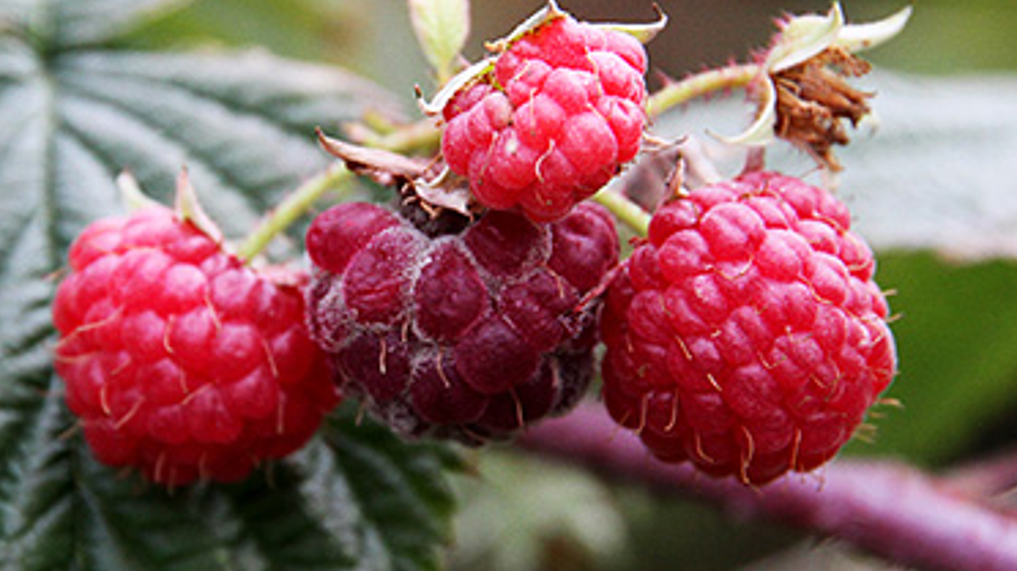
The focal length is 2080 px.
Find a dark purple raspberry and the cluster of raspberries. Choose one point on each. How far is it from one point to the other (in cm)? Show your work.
Dark purple raspberry: pixel (460, 315), depth ≈ 11.6 cm
Cluster of raspberries: pixel (490, 301), depth ≈ 11.7 cm
Offset across the image ≈ 0.2 cm
Depth offset = 11.7 - 11.6 = 0.1 cm
Total distance = √(offset across the image² + depth offset²) = √(0.2² + 0.1²) = 0.2 cm
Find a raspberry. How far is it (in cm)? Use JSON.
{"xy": [747, 331], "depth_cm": 11.8}
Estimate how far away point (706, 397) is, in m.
0.12
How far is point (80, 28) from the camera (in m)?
0.17
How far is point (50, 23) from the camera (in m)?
0.17
